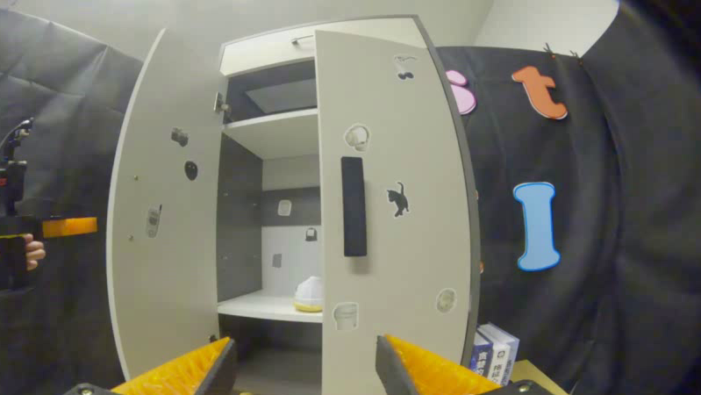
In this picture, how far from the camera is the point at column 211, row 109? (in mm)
536 mm
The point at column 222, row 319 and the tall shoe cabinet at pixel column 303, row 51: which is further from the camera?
The tall shoe cabinet at pixel column 303, row 51
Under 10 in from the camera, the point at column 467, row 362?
No
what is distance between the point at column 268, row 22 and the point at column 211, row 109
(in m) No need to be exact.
1.63 m
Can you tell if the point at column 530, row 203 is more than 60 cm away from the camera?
Yes
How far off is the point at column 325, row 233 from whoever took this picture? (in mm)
397 mm
